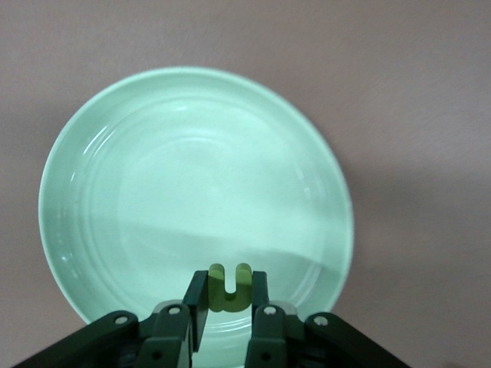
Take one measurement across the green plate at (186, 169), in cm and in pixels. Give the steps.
Actual size ≈ 19.1 cm
Opposite edges: (40, 196), (346, 190)
Size in the image = √((346 - 40)² + (196 - 190)²) = 306 px
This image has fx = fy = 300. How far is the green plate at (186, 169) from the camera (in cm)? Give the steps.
Depth = focal length × actual size / size in the image = 300 × 19.1 / 306 = 18.7 cm
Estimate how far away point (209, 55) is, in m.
0.191
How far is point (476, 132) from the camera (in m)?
0.184
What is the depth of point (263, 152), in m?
0.191
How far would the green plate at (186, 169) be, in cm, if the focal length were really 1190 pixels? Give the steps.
Depth = focal length × actual size / size in the image = 1190 × 19.1 / 306 = 74.3 cm
